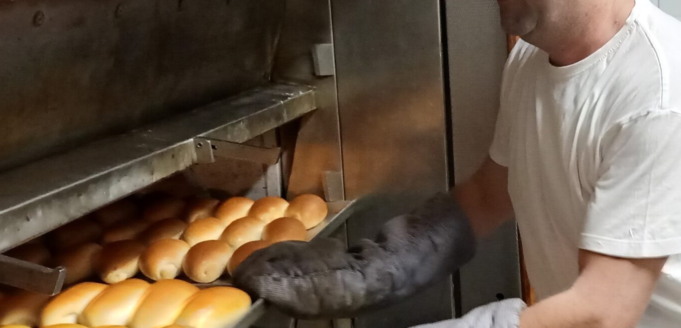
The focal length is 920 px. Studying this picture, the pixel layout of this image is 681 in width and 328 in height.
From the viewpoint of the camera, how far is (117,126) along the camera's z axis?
155cm

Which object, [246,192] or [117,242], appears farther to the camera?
[246,192]

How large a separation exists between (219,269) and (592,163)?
625mm

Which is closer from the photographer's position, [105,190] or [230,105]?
[105,190]

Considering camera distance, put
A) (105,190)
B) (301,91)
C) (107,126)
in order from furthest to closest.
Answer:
(301,91)
(107,126)
(105,190)

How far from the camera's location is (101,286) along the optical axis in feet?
4.65

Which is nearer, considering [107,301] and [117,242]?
[107,301]

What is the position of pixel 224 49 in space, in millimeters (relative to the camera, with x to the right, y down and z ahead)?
(-221, -219, 1815)

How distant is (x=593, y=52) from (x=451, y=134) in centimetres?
58

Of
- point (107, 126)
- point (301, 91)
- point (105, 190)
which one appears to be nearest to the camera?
point (105, 190)

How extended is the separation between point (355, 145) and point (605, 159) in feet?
2.59

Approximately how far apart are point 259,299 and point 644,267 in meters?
0.57

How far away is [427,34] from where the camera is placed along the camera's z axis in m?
1.90

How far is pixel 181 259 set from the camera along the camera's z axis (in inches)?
60.6

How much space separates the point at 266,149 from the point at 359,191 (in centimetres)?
43

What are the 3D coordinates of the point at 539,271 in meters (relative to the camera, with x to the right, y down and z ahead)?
(0.34, 0.18, 1.56)

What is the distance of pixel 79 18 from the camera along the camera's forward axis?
1329 mm

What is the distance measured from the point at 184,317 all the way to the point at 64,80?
1.24 feet

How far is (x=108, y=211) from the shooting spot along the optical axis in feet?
5.77

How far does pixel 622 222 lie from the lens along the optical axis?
1200mm

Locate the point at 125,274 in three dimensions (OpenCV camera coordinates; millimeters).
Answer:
(-347, 180, 1516)

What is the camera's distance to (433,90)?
1.91m

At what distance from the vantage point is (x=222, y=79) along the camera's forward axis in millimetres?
1846
